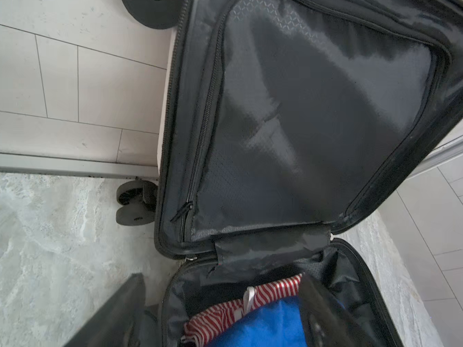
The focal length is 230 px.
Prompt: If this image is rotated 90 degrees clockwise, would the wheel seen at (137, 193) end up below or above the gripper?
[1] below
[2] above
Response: [2]

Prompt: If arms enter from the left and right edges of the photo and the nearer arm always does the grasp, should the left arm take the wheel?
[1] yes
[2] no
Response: [1]

